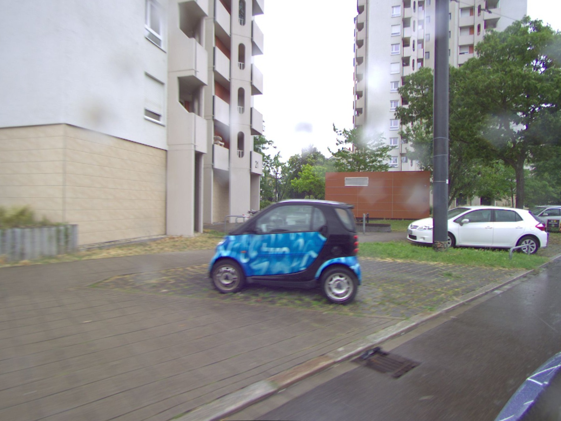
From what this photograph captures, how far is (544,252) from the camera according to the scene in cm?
1229

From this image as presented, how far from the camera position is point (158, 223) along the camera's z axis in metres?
12.4

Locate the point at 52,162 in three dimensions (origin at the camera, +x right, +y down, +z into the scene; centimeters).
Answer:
(-588, -118, 859)

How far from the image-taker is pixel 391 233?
1595 cm

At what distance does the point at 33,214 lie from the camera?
783 cm

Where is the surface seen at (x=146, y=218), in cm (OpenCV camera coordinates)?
(-462, 26, 1174)

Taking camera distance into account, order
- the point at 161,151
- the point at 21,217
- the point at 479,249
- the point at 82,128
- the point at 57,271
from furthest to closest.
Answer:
the point at 161,151 > the point at 479,249 > the point at 82,128 > the point at 21,217 > the point at 57,271

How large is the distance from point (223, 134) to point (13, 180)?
14004mm

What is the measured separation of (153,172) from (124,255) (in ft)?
14.3

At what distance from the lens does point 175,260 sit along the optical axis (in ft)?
26.1

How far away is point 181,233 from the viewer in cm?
1274

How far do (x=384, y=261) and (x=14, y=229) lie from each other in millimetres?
8716

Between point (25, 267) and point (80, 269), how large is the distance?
1226 mm

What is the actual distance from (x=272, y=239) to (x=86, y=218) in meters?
6.31

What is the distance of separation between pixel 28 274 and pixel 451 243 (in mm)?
11902

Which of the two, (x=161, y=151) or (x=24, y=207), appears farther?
(x=161, y=151)

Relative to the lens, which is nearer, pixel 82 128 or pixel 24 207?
pixel 24 207

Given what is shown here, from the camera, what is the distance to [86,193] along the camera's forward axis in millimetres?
9176

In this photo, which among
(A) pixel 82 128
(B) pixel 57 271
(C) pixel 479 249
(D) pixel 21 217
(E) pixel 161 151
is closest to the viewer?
(B) pixel 57 271

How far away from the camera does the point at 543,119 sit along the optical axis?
47.4 feet

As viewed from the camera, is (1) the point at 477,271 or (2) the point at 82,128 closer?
(1) the point at 477,271

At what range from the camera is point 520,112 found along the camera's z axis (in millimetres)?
20345

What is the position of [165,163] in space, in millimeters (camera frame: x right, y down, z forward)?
(-4322, -1683, 12794)
